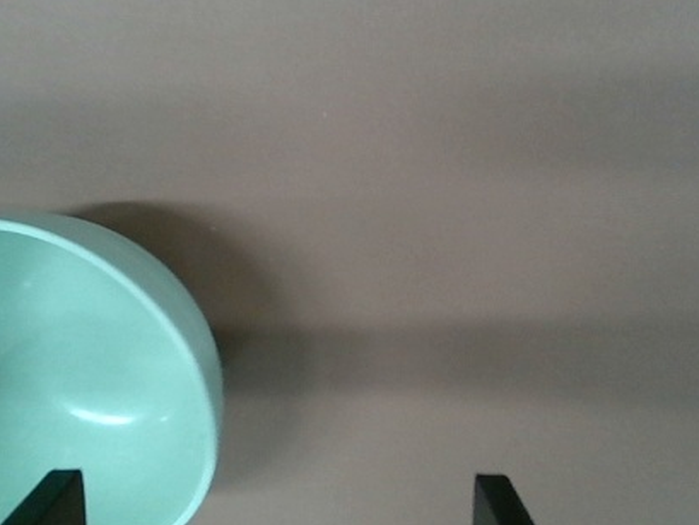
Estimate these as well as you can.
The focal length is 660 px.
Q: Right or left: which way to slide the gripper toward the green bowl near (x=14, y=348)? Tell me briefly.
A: Should be left.
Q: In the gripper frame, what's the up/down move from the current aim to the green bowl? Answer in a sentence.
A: Jog 0.8 cm up.
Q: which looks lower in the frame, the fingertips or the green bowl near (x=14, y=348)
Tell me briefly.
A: The fingertips are lower in the frame.
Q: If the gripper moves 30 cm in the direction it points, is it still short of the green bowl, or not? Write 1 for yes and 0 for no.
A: 0
